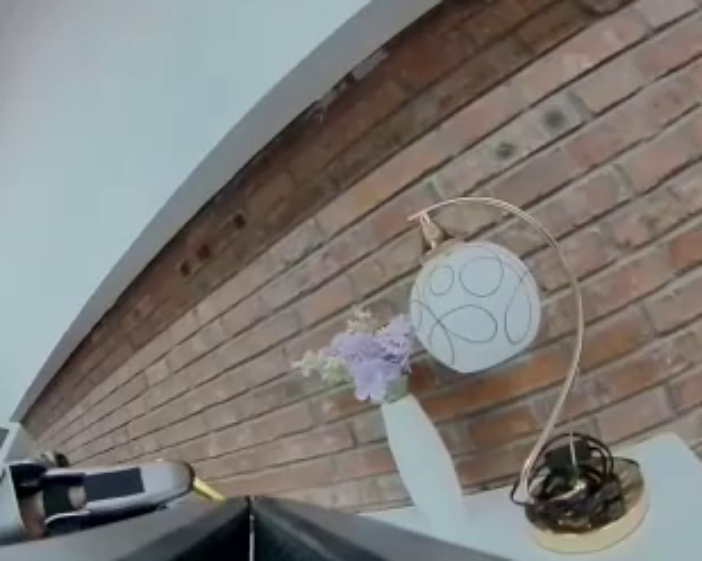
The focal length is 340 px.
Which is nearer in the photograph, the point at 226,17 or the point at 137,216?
the point at 226,17

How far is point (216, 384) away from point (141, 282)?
0.36 m

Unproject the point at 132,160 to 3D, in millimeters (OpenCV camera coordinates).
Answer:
(-421, -260, 589)

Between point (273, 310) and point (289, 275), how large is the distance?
0.08 meters

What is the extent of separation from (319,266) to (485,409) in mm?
357

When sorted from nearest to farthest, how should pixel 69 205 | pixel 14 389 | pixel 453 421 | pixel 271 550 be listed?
pixel 271 550 → pixel 453 421 → pixel 69 205 → pixel 14 389

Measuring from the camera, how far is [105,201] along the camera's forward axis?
24.85 inches

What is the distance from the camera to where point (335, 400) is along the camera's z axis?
606 mm

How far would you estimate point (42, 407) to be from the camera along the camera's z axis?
1.22 metres

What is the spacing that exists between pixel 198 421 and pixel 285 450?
26.3 centimetres

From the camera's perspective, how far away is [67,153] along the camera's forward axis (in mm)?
696

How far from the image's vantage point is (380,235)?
0.57 metres

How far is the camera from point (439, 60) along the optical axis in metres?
0.52

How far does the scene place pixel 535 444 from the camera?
0.48 metres

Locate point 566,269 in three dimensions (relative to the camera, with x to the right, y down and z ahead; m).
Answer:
(0.302, -0.021, 0.475)

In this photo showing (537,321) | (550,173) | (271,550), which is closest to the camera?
(271,550)

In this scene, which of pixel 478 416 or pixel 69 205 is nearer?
pixel 478 416

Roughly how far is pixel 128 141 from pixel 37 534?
2.322 feet

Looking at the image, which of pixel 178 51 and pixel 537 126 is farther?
pixel 178 51

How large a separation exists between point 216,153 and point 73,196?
0.50 metres

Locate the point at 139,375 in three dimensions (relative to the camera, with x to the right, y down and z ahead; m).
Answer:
(-0.603, 0.272, 0.837)

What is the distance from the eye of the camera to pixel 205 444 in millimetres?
744

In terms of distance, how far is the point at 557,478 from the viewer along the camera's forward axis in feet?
1.29
